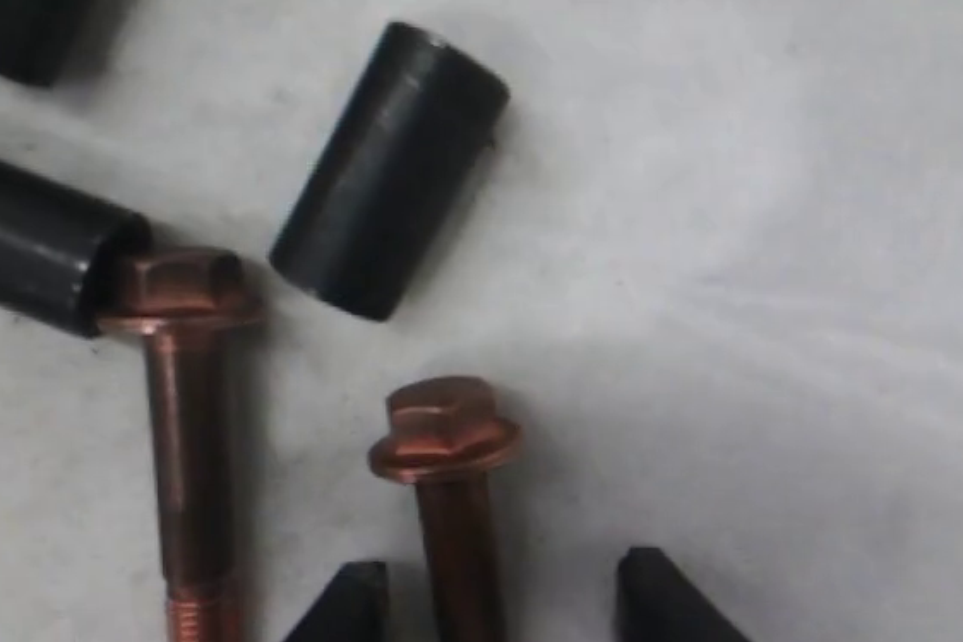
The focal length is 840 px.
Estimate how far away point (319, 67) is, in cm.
11.2
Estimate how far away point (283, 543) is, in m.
0.12
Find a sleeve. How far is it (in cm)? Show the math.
Position in the image: (17, 235)
Endpoints: (2, 305), (49, 180)
Span in the image = √((49 - 2)² + (305 - 180)²) = 134 px
True span ≈ 1.7 cm
Distance from the camera = focal length × true span / span in the image = 840 × 1.7 / 134 = 10.7 cm
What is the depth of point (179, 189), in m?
0.12
